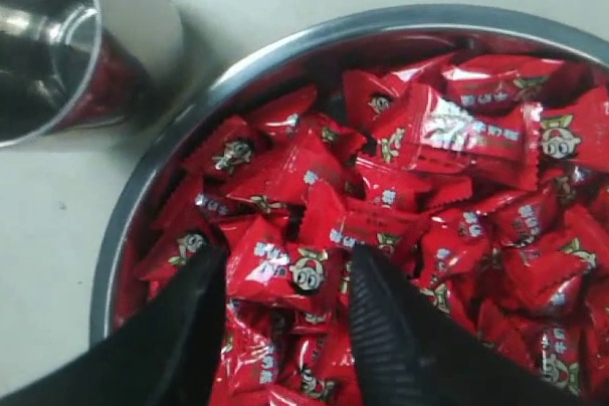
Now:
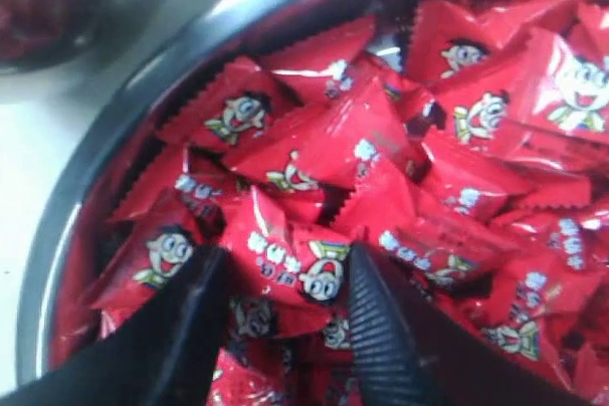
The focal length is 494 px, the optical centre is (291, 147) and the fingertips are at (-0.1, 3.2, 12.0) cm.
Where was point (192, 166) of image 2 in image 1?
[205, 189]
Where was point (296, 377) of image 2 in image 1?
[286, 341]
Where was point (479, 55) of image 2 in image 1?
[389, 103]
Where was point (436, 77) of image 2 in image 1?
[369, 120]
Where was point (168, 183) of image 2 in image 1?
[190, 199]
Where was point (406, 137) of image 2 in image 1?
[341, 164]
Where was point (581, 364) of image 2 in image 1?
[484, 315]
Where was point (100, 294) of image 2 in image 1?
[146, 271]
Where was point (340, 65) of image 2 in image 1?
[295, 118]
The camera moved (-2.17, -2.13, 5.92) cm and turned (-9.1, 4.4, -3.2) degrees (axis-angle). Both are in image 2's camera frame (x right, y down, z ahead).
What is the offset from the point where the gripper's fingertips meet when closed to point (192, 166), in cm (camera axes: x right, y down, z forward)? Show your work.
Same point in image 1: (205, 189)
Lens distortion: small
Without the rotation = (205, 189) rotated by (9.1, -4.4, 3.2) degrees = (165, 104)
Shift in y = 104 - 166 = -62 px
Pixels from centre = 104 - 147 = -43 px
Depth = (focal length * move down - pixels from centre * move ahead) / shift = (494 * (-2.13) - (-43) * 5.92) / (-62) = (-1052.22 - (-254.56)) / (-62) = -797.66 / (-62) = 12.9 cm
Right of the camera = (x - centre x) * depth / focal length = (192 - 291) * 12.9 / 494 = -2.6 cm
Down from the camera = (y - centre y) * depth / focal length = (166 - 147) * 12.9 / 494 = 0.5 cm
Offset = (right, down, depth) - fingertips = (-2.6, 0.5, 12.9) - (-0.1, 3.2, 12.0) = (-2.5, -2.7, 0.9) cm
Between the fingers? no
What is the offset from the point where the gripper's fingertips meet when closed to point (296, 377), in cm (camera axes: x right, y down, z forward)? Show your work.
Same point in image 1: (286, 341)
Lens distortion: small
Without the rotation = (286, 341) rotated by (9.1, -4.4, 3.2) degrees = (241, 254)
Shift in y = 254 - 377 = -123 px
Pixels from centre = 254 - 147 = 107 px
Depth = (focal length * move down - pixels from centre * move ahead) / shift = (494 * (-2.13) - 107 * 5.92) / (-123) = (-1052.22 - 633.44) / (-123) = -1685.66 / (-123) = 13.7 cm
Right of the camera = (x - centre x) * depth / focal length = (296 - 291) * 13.7 / 494 = 0.1 cm
Down from the camera = (y - centre y) * depth / focal length = (377 - 147) * 13.7 / 494 = 6.4 cm
Offset = (right, down, depth) - fingertips = (0.1, 6.4, 13.7) - (-0.1, 3.2, 12.0) = (0.2, 3.2, 1.7) cm
Between the fingers? no
